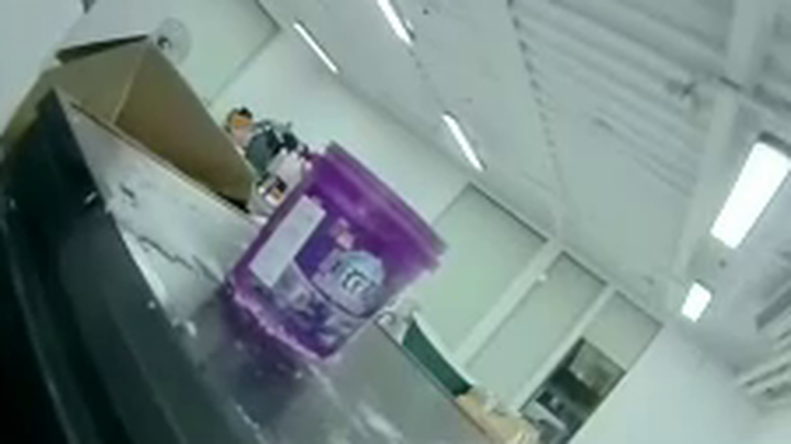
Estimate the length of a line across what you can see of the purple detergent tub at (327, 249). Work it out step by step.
Physical size ≈ 13.2 cm
Opposite edges: (270, 218), (377, 313)
Size in pixels = √((377 - 270)² + (313 - 218)²) = 143 px
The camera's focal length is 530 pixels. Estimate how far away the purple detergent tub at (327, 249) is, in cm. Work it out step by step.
Distance = focal length · physical size / size in pixels = 530 · 13.2 / 143 = 48.9 cm
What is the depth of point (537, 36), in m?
3.43
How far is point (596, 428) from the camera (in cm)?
461.4
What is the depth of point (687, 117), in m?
2.91
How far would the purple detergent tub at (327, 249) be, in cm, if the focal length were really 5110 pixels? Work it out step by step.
Distance = focal length · physical size / size in pixels = 5110 · 13.2 / 143 = 471.7 cm
